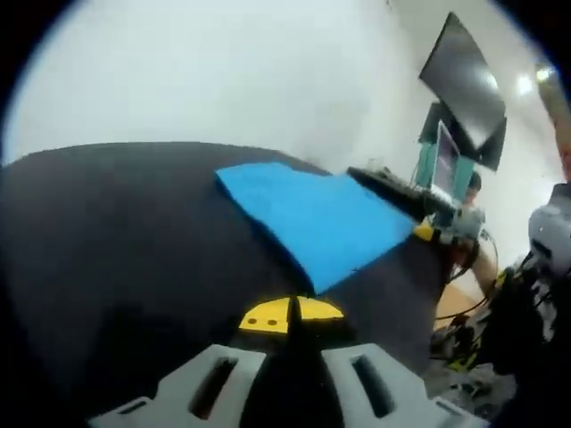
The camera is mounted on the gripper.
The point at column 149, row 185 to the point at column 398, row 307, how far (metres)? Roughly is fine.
0.32 metres

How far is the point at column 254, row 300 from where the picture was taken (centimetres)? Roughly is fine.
11 centimetres

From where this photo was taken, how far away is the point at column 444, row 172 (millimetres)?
508 millimetres

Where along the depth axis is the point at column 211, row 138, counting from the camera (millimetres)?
575 millimetres

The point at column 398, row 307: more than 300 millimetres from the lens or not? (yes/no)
no

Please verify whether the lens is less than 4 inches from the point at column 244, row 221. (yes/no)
no

